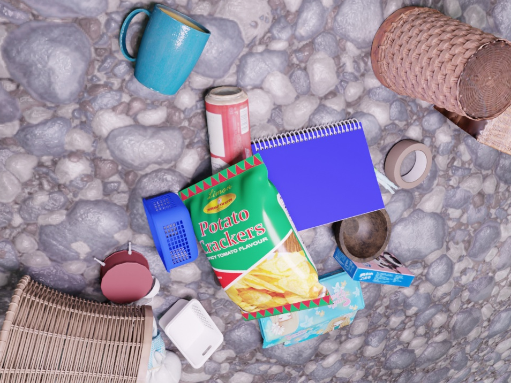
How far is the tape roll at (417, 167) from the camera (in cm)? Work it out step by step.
Edges: (408, 139), (408, 189)
True size ≈ 9.9 cm
Size in the image = 189 - 139 = 50 px
Focal length ≈ 490 px
Distance = focal length × true size / size in the image = 490 × 9.9 / 50 = 97.0 cm
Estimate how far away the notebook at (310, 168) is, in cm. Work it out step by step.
Edges: (269, 180), (370, 153)
True size ≈ 18.2 cm
Size in the image = √((370 - 269)² + (180 - 153)²) = 105 px
Distance = focal length × true size / size in the image = 490 × 18.2 / 105 = 84.9 cm
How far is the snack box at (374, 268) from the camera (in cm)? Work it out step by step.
Edges: (338, 263), (411, 272)
True size ≈ 15.4 cm
Size in the image = √((411 - 338)² + (272 - 263)²) = 74 px
Distance = focal length × true size / size in the image = 490 × 15.4 / 74 = 102.0 cm
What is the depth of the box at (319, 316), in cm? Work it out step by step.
Edges: (260, 329), (361, 289)
True size ≈ 23.0 cm
Size in the image = √((361 - 260)² + (329 - 289)²) = 109 px
Distance = focal length × true size / size in the image = 490 × 23.0 / 109 = 103.4 cm
